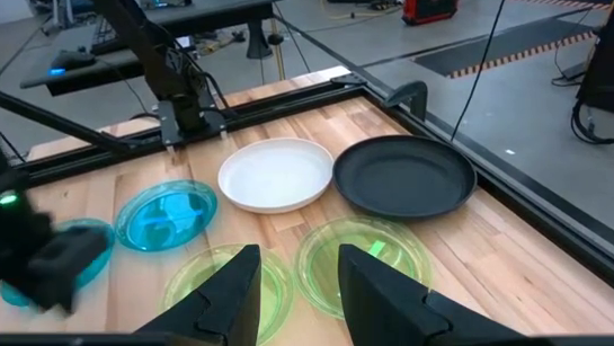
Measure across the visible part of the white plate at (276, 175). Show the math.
Real span ~ 18.0 cm
Edges: (219, 176), (331, 176)
Span in the image = 331 - 219 = 112 px
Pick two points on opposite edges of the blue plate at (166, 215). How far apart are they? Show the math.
Real span ~ 15.4 cm
Edges: (116, 233), (216, 199)
Span in the image = sqrt((216 - 116)**2 + (233 - 199)**2) = 106 px
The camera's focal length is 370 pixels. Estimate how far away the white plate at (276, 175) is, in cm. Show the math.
Distance from the camera = focal length * real span / span in the image = 370 * 18.0 / 112 = 59.5 cm
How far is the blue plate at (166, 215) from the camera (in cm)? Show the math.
Distance from the camera = focal length * real span / span in the image = 370 * 15.4 / 106 = 53.8 cm
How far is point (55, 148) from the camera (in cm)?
76.9
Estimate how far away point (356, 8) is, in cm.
423.5
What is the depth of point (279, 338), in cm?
37.5
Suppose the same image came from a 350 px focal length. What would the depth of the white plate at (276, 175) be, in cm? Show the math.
Distance from the camera = focal length * real span / span in the image = 350 * 18.0 / 112 = 56.2 cm
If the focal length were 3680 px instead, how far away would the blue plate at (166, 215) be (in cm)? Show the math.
Distance from the camera = focal length * real span / span in the image = 3680 * 15.4 / 106 = 534.6 cm
